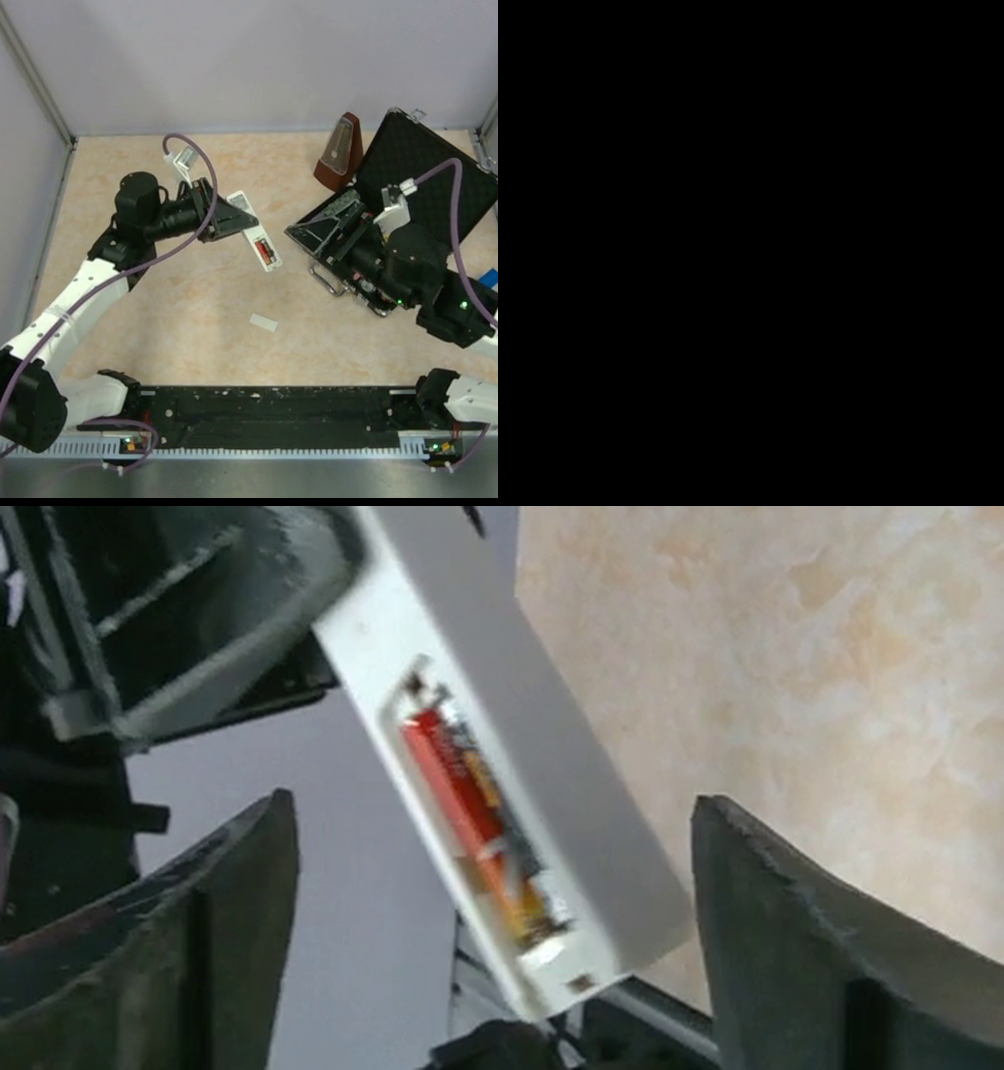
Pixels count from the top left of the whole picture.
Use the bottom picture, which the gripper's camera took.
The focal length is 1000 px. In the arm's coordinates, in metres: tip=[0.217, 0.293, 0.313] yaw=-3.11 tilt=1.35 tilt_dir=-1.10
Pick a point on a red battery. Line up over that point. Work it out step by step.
Red battery: at (474, 805)
Where the gripper would land: (534, 816)
Gap right in the image ~ -0.012 m
Gap up in the image ~ 0.002 m
Image right, in the arm's axes = (cos(yaw), sin(yaw)) = (cos(-3.11), sin(-3.11)) = (-1.000, -0.032)
Image up, in the arm's axes = (-sin(yaw), cos(yaw)) = (0.032, -1.000)
Move = gap right * image right + gap up * image up = -0.012 * (-1.000, -0.032) + 0.002 * (0.032, -1.000) = (0.012, -0.002) m
Target = tip + move = (0.217, 0.293) + (0.012, -0.002) = (0.229, 0.291) m
Distance to move = sqrt(0.012**2 + (-0.002)**2) = 0.012 m
Already lined up (within 0.02 m)? 0.012 < 0.02, so yes
